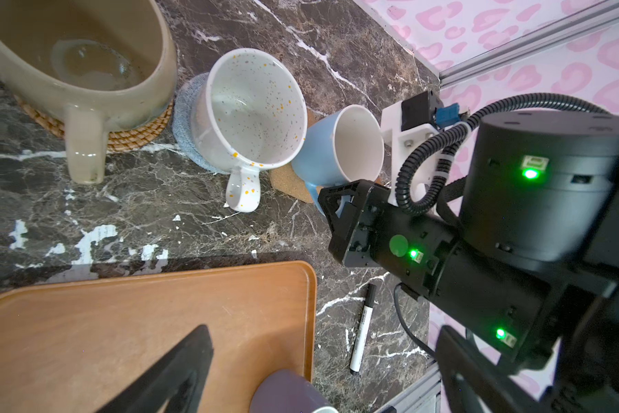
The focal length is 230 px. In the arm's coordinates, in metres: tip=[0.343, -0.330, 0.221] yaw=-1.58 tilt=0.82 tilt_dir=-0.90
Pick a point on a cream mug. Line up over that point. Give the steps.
Cream mug: pixel (88, 55)
Spot straight below the gripper: (196, 258)
Gap right in the picture ≈ -0.086 m
Gap up in the picture ≈ 0.175 m
Picture right, in the arm's axes = (cos(yaw), sin(yaw)) = (cos(-1.58), sin(-1.58)) = (-0.009, -1.000)
Picture up, in the arm's axes = (-sin(yaw), cos(yaw)) = (1.000, -0.009)
Move = gap right × picture right + gap up × picture up = -0.086 × (-0.009, -1.000) + 0.175 × (1.000, -0.009) = (0.176, 0.084) m
Target = tip + move = (0.343, -0.330) + (0.176, 0.084) = (0.519, -0.246) m
Length of the move = √(0.176² + 0.084²) = 0.195 m
Lined up to begin with (within 0.02 m)? 0.195 ≥ 0.02, so no
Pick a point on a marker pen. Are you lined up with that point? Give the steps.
Marker pen: pixel (356, 360)
Spot straight below the gripper: (196, 258)
Gap right in the picture ≈ 0.244 m
Gap up in the picture ≈ -0.194 m
Picture right, in the arm's axes = (cos(yaw), sin(yaw)) = (cos(-1.58), sin(-1.58)) = (-0.009, -1.000)
Picture up, in the arm's axes = (-sin(yaw), cos(yaw)) = (1.000, -0.009)
Move = gap right × picture right + gap up × picture up = 0.244 × (-0.009, -1.000) + (-0.194) × (1.000, -0.009) = (-0.196, -0.242) m
Target = tip + move = (0.343, -0.330) + (-0.196, -0.242) = (0.147, -0.572) m
Length of the move = √((-0.196)² + (-0.242)²) = 0.311 m
Lined up (within 0.02 m)? 0.311 ≥ 0.02, so no
